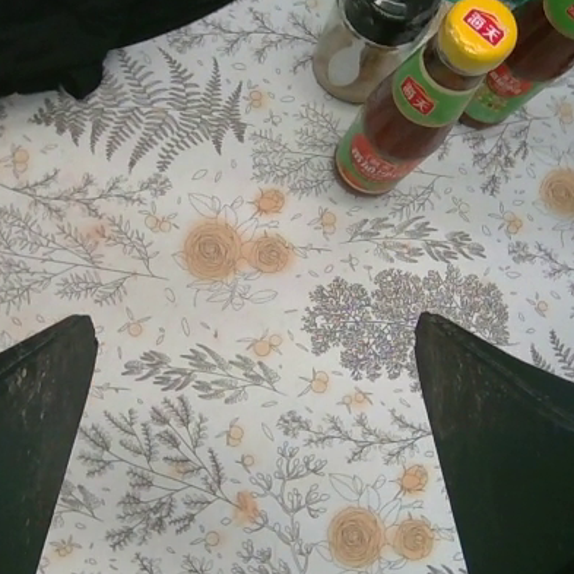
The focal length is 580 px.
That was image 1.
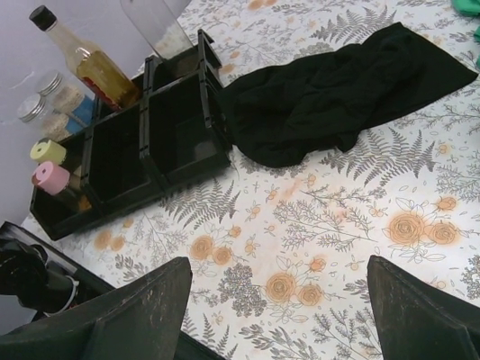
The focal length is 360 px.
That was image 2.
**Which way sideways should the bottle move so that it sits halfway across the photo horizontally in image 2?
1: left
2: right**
2

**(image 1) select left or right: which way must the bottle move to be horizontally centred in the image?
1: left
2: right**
1

